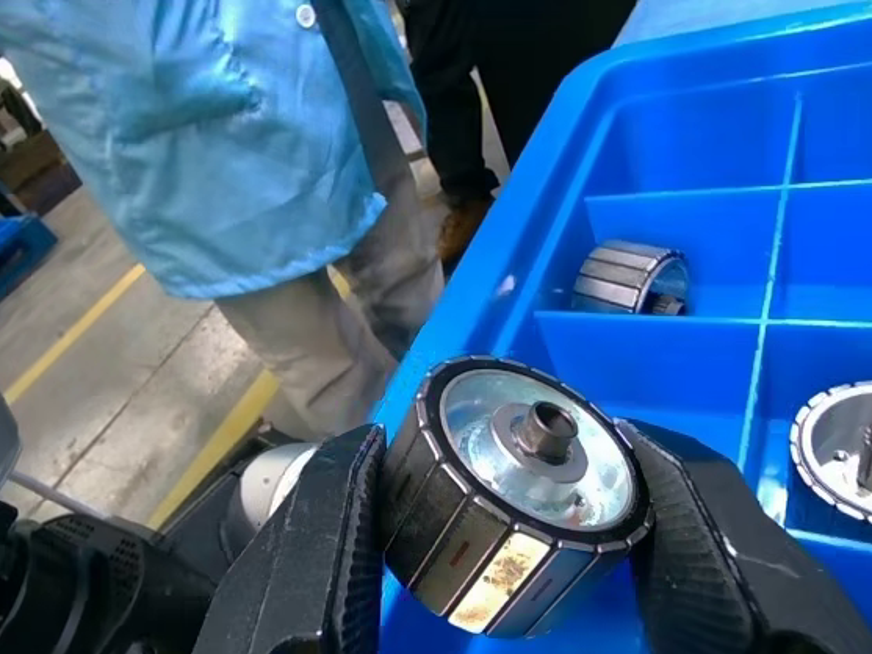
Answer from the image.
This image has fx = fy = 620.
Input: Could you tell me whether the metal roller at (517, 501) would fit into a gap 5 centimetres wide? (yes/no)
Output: yes
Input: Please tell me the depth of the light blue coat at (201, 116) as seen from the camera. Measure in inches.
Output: The light blue coat at (201, 116) is at a depth of 21.8 inches.
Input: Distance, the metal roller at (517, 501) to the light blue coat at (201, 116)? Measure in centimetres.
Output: The segment joining the metal roller at (517, 501) and the light blue coat at (201, 116) has a length of 58.2 centimetres.
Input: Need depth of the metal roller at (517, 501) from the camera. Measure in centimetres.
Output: Looking through the camera, the metal roller at (517, 501) is about 7.5 centimetres away.
